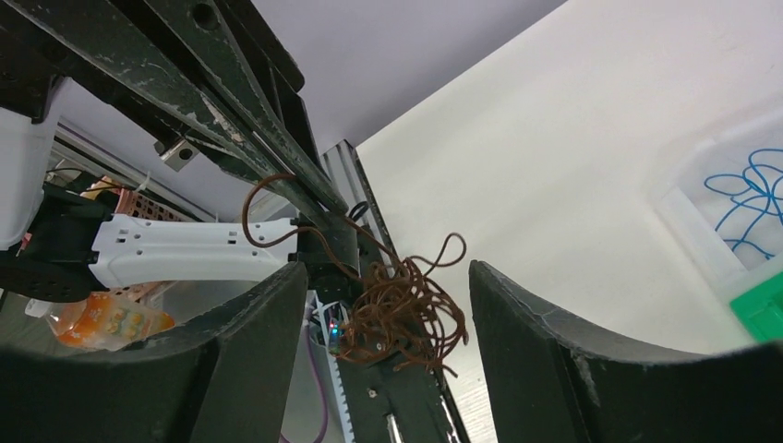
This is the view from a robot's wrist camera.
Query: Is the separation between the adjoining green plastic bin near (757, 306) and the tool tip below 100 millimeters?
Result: Nope.
